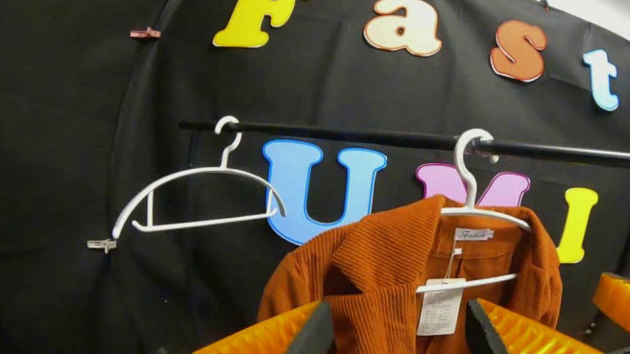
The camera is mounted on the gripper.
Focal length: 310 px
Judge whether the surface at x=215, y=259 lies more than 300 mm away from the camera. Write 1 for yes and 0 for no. 1
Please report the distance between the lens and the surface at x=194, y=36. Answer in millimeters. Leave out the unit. 896
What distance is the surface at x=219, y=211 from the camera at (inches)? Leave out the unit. 32.7
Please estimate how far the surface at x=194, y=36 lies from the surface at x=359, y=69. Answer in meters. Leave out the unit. 0.591
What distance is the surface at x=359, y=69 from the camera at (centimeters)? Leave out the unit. 82.7
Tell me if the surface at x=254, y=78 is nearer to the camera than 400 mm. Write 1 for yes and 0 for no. 0
